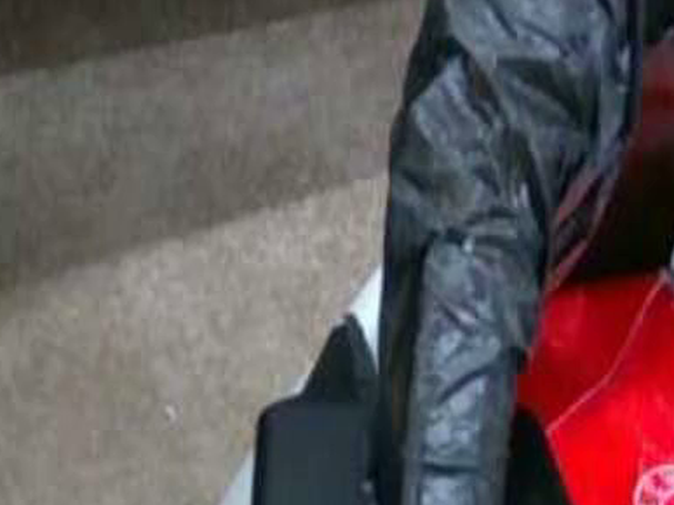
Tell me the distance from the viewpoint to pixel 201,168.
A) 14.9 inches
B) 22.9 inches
B

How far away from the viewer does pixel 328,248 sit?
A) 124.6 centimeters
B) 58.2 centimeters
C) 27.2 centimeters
B

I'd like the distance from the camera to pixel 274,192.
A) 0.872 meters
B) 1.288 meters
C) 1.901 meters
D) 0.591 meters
D

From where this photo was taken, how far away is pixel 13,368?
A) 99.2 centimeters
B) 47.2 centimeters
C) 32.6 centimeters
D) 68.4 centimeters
B

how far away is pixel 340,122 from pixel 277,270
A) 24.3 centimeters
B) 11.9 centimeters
B

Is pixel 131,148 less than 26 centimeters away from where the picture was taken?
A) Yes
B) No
B

